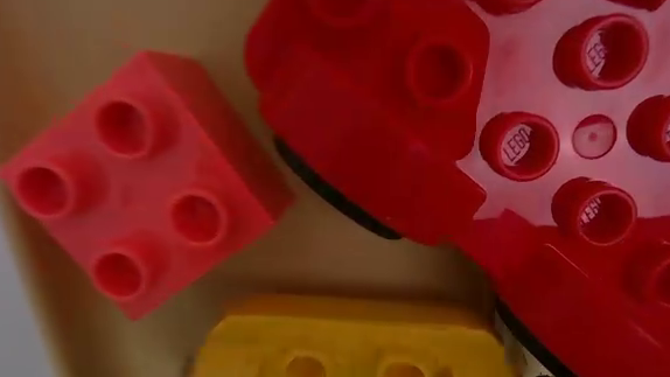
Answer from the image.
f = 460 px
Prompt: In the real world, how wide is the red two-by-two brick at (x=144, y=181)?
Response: That'd be about 3.7 cm.

